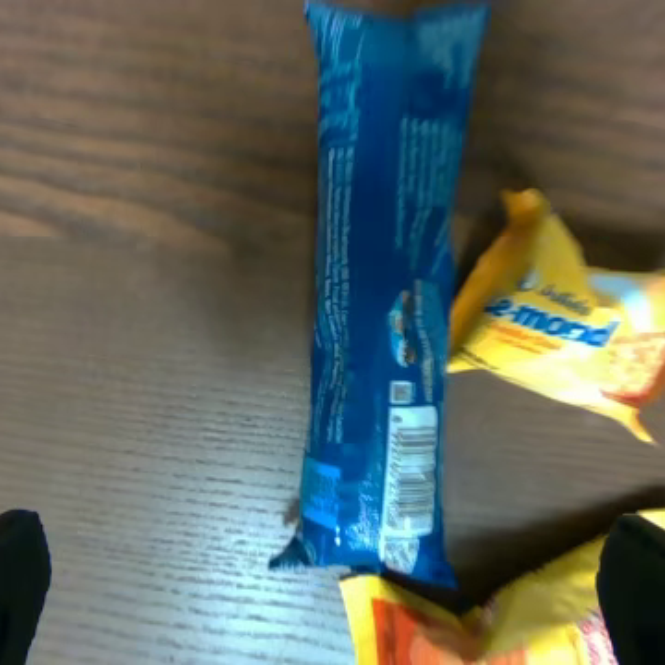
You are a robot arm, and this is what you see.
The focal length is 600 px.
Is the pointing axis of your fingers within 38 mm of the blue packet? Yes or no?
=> No
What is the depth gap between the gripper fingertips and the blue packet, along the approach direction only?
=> Roughly 120 mm
